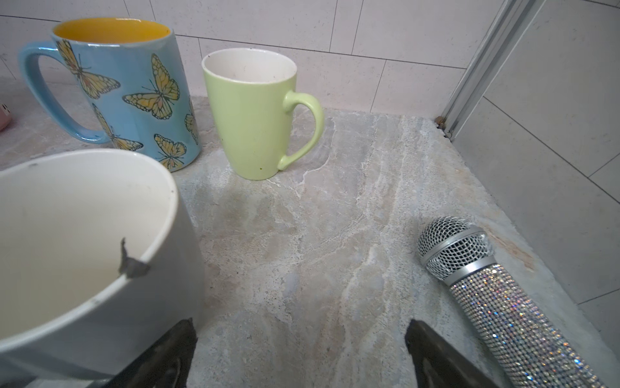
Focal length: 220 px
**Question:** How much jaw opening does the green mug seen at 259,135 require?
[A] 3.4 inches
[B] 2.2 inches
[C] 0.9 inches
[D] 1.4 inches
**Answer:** A

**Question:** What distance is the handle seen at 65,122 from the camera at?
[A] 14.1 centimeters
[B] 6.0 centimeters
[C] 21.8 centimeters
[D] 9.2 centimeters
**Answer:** C

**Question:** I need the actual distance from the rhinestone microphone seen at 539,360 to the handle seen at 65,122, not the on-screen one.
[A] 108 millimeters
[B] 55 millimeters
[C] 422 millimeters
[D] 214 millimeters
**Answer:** C

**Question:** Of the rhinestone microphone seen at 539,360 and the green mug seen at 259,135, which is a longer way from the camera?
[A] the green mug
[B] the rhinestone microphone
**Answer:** A

